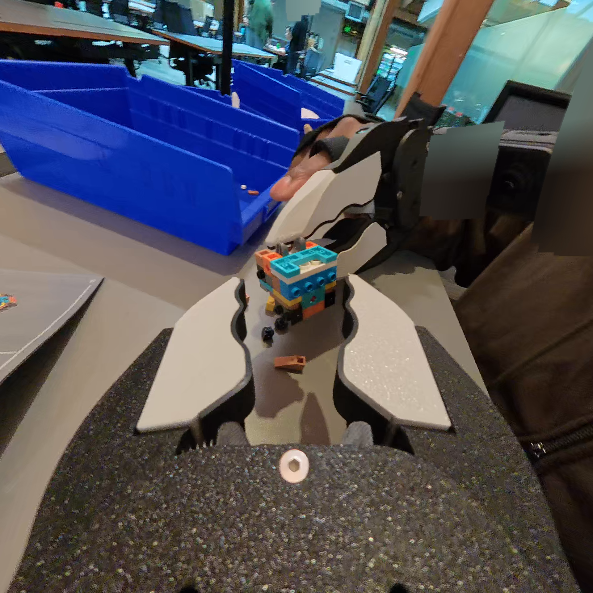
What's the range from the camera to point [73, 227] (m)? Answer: 0.260 m.
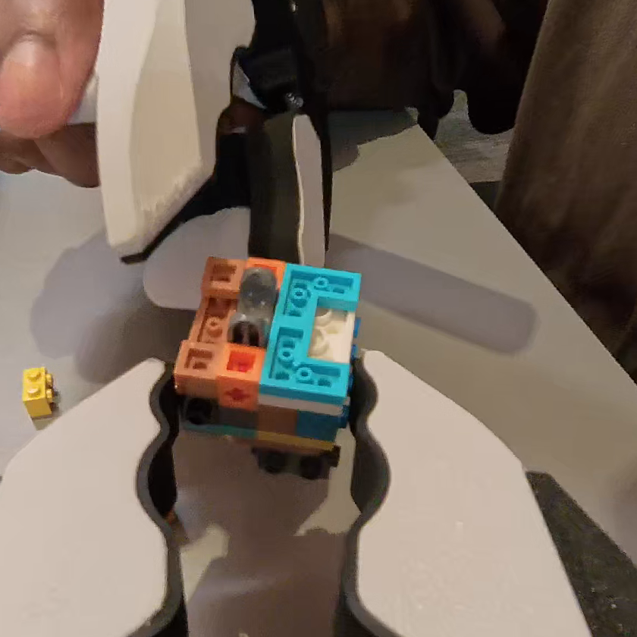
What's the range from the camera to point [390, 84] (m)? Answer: 0.373 m.
